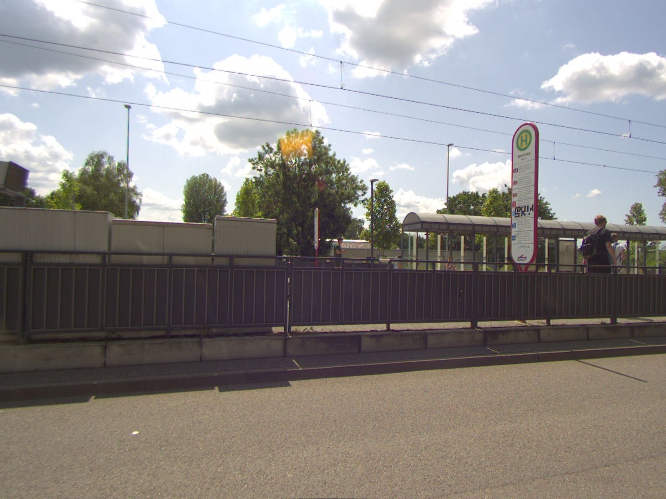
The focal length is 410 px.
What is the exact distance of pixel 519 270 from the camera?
641 centimetres

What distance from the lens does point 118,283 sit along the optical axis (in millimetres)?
4583

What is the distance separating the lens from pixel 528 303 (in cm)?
648

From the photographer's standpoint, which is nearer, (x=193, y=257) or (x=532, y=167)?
(x=193, y=257)

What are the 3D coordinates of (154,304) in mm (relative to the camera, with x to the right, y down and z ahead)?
(-2053, 606, 4690)

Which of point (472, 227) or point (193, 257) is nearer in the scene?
point (193, 257)

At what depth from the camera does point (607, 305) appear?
7052 millimetres

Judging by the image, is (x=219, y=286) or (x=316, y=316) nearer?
(x=219, y=286)

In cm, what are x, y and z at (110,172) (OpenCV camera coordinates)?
(-2960, -982, 5461)

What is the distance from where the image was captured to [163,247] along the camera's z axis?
483 cm

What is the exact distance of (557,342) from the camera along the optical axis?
634cm

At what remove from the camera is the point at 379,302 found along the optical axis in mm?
5643

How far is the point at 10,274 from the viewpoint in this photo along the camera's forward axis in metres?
4.27

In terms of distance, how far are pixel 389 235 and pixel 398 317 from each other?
3400 centimetres

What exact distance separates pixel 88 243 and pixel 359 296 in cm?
332

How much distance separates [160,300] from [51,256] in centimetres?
121

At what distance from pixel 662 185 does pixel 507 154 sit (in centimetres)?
6009

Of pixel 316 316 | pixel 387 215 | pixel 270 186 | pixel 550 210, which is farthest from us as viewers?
pixel 550 210

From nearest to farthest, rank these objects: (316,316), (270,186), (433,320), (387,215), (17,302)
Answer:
(17,302)
(316,316)
(433,320)
(387,215)
(270,186)

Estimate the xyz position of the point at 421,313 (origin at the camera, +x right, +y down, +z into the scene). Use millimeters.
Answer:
(1275, 886, 5877)

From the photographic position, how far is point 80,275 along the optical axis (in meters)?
4.45

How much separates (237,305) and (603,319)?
6.19 metres

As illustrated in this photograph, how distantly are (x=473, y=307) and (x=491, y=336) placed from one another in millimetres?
483
